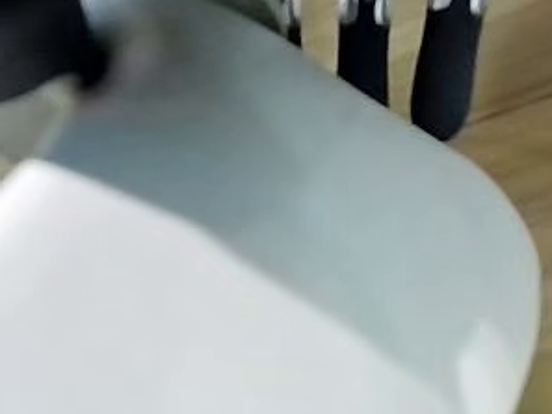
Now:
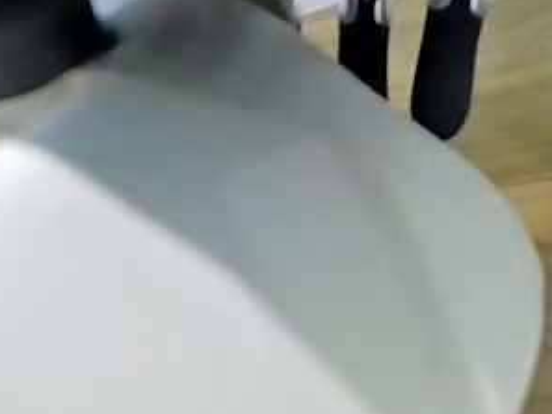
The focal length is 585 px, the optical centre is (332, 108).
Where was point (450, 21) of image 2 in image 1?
on the gripper
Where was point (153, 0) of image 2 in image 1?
moved
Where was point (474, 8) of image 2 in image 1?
on the gripper
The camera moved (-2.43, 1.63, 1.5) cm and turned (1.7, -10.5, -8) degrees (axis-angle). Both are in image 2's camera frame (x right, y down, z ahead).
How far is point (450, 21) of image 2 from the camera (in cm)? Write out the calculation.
Same point in image 1: it moves with the camera, so can't triangulate
Depth by eye ≈ 14.1 cm
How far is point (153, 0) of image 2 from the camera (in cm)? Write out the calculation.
Same point in image 1: it moved, so can't triangulate
Depth by eye ≈ 8.7 cm
